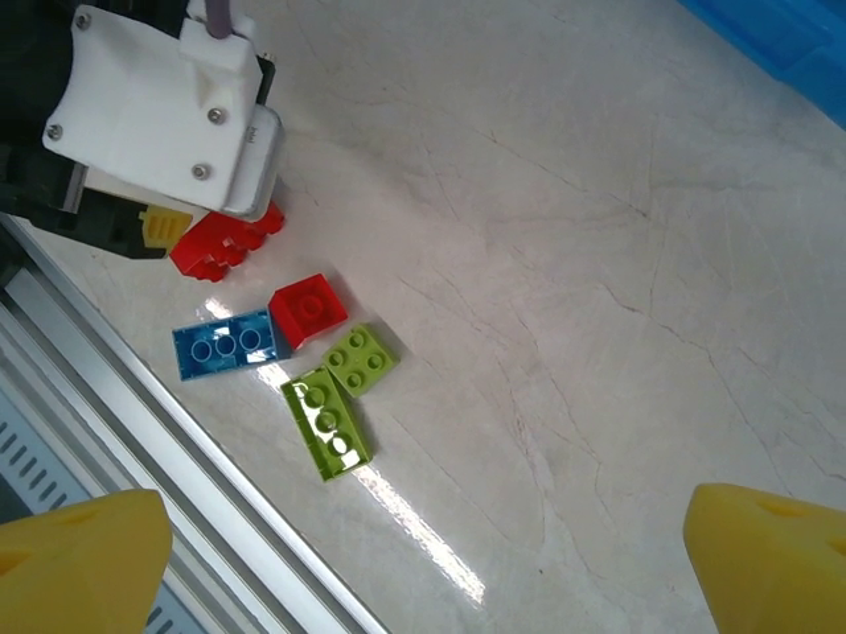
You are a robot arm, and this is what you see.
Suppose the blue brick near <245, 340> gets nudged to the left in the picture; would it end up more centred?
no
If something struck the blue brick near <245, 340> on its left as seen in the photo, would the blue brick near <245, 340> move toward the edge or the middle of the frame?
the middle
